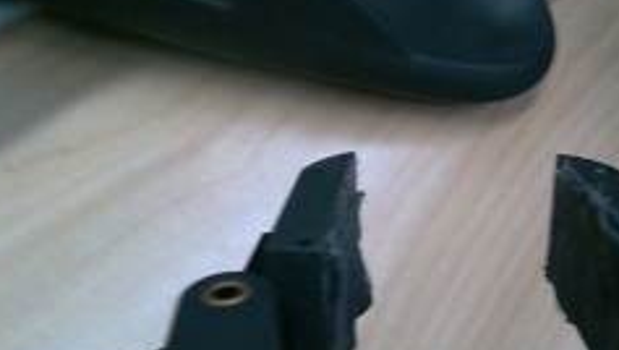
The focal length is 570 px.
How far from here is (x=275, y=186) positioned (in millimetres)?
195

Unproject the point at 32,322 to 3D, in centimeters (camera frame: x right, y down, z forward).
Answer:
(-7.3, 4.0, 16.4)

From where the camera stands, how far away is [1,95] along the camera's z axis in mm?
196

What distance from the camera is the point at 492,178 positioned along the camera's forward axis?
21.2cm

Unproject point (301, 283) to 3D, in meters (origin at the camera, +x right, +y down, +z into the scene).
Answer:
(-0.001, 0.015, 0.077)

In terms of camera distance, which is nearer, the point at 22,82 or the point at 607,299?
the point at 607,299

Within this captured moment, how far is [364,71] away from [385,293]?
0.257ft

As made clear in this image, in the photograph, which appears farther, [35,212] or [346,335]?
[35,212]

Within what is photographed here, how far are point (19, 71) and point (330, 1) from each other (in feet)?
0.34

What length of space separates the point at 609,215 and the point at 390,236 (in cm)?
11.6

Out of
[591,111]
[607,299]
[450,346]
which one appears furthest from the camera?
[591,111]

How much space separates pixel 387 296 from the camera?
0.18 metres

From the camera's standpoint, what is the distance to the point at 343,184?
3.81 inches

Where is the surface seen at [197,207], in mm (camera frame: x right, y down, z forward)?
(-34, 11, 187)

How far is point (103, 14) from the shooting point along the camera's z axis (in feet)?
0.64

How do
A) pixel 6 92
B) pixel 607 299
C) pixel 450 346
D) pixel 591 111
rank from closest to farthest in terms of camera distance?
pixel 607 299
pixel 450 346
pixel 6 92
pixel 591 111

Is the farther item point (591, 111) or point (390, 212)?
point (591, 111)

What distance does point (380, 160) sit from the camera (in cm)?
20.7

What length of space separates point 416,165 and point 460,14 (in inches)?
2.42

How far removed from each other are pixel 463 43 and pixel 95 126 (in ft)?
0.43

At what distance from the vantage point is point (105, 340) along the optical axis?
0.16 m

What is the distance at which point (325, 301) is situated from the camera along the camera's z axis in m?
0.08

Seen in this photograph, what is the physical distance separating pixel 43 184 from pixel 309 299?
0.13 m
